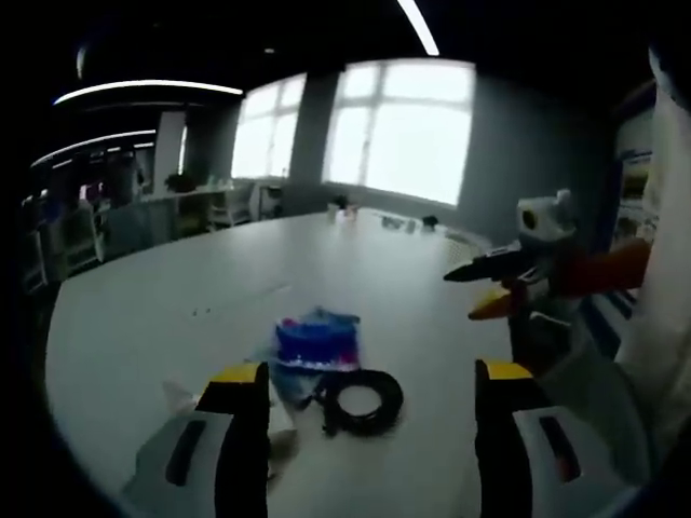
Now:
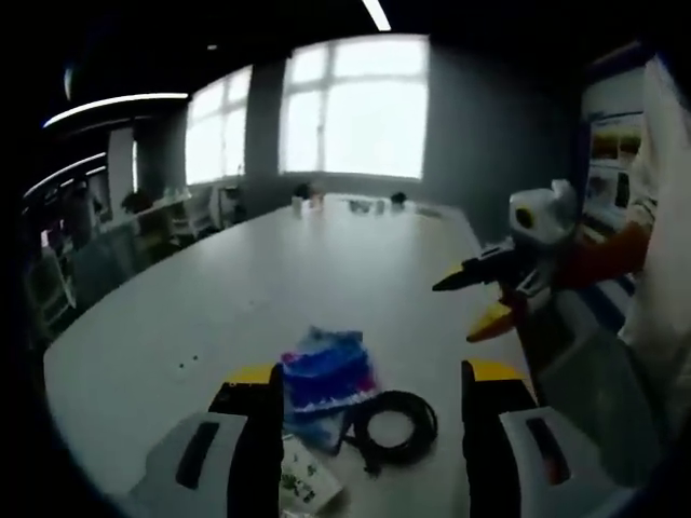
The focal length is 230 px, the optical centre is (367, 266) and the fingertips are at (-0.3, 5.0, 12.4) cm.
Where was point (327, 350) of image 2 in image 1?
[324, 325]
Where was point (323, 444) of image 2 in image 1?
[293, 396]
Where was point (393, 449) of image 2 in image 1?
[357, 417]
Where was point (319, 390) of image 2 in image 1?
[306, 351]
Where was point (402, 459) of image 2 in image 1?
[363, 429]
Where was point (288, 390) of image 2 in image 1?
[279, 345]
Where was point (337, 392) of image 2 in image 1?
[321, 357]
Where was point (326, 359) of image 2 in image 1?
[320, 330]
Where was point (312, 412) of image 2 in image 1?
[294, 368]
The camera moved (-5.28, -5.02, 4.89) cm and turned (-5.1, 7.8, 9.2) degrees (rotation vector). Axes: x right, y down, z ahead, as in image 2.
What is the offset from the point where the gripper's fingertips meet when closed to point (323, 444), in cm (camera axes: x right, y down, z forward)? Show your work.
In image 1: (293, 396)
Lens distortion: too large to triangulate
Depth ≈ 21.4 cm
Right of the camera ≈ -5.3 cm
Down from the camera ≈ 21.7 cm
From the fingertips = (right, down, depth) - fingertips = (-5.3, 21.7, 21.4) - (-0.3, 5.0, 12.4) = (-5.0, 16.7, 9.0) cm
Between the fingers? no
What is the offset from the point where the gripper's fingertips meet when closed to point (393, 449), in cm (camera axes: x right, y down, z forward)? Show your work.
In image 1: (357, 417)
Lens distortion: too large to triangulate
Depth ≈ 21.3 cm
Right of the camera ≈ 3.2 cm
Down from the camera ≈ 22.4 cm
From the fingertips = (right, down, depth) - fingertips = (3.2, 22.4, 21.3) - (-0.3, 5.0, 12.4) = (3.5, 17.4, 8.9) cm
Between the fingers? no
